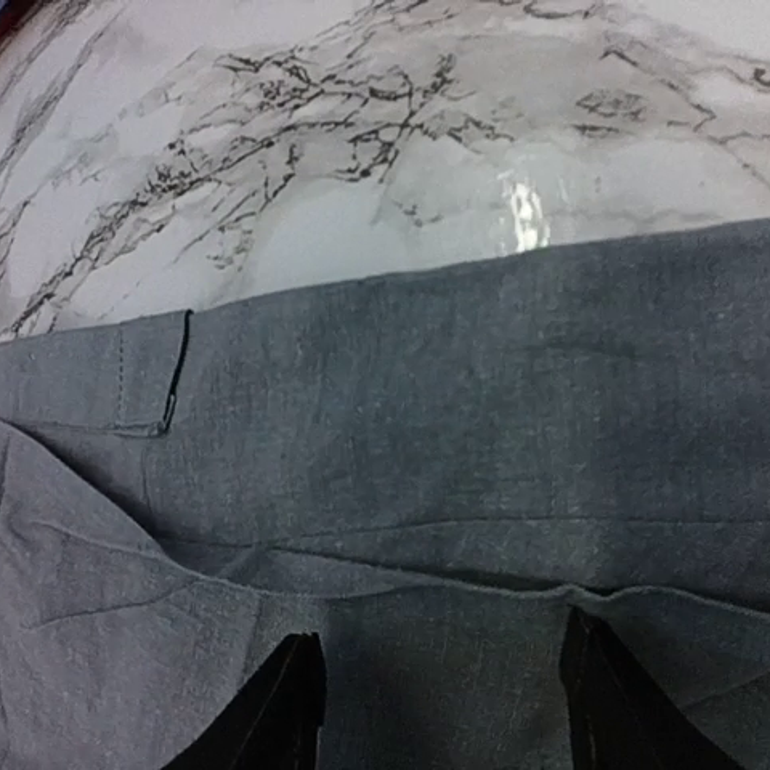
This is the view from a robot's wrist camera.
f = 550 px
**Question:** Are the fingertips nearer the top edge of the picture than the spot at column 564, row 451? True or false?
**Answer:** False

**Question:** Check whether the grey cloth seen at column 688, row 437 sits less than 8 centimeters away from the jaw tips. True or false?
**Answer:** True

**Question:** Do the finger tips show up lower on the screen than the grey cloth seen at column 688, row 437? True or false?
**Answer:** True

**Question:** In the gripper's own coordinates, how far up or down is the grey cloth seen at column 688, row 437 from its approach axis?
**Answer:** Up: 4.1 centimeters

